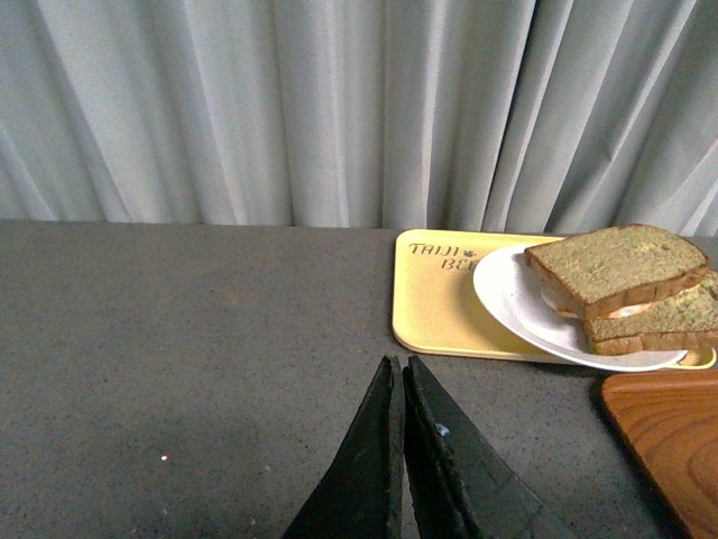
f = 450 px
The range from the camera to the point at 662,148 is 55.8 cm.
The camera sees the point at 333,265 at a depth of 56.8 cm.
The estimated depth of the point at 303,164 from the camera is 58.1 cm.
